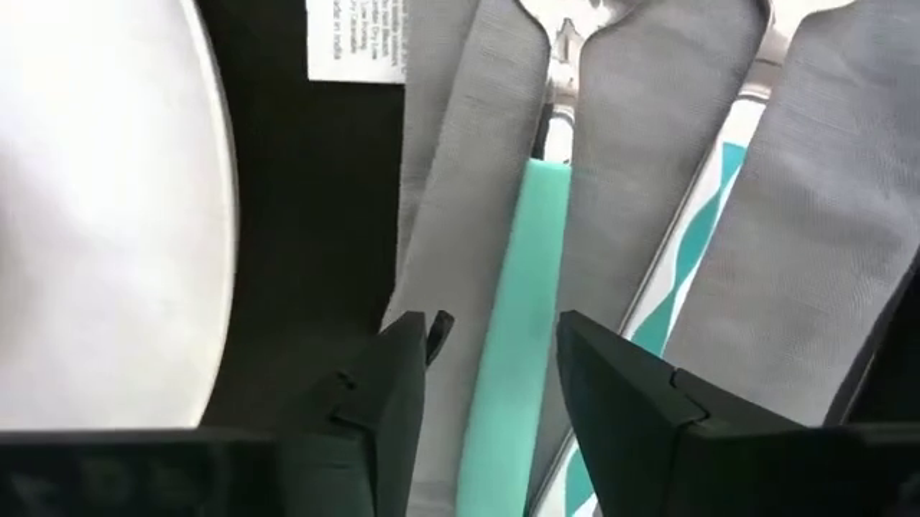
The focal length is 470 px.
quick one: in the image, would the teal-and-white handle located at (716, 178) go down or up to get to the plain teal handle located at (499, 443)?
Down

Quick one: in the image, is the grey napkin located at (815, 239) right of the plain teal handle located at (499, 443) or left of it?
Right

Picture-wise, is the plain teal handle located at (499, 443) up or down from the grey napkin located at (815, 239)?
Down

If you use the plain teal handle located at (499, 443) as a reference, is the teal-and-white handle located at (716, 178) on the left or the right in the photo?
Right

